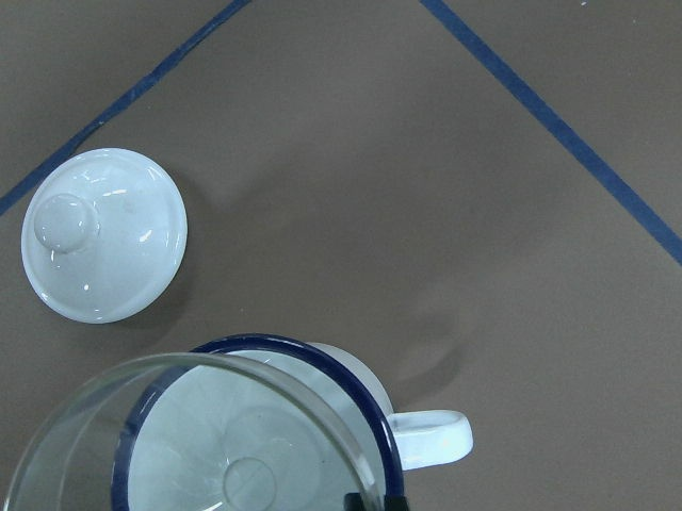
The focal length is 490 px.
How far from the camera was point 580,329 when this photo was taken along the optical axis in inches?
10.23

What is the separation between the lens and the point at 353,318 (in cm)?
28.0

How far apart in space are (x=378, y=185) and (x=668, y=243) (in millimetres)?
157

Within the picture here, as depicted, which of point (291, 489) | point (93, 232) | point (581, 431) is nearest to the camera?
point (291, 489)

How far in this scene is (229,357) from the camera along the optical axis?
185 mm

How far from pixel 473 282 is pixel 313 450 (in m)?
0.134

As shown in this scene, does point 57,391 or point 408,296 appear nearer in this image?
point 408,296

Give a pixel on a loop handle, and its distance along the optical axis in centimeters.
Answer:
(432, 437), 20.3 centimeters

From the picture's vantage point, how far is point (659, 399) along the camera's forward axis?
9.80 inches

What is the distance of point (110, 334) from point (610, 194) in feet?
0.987

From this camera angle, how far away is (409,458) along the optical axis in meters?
0.200

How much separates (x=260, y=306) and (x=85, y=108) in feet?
0.596

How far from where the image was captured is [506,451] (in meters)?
0.257

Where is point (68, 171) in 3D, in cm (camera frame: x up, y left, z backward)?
(5.2, 16.5, -30.0)

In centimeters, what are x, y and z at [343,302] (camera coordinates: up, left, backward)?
(-2.6, -0.1, -28.2)

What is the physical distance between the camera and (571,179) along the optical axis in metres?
0.271

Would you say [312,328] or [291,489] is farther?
[312,328]

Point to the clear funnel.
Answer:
[214,448]

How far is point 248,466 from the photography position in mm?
190
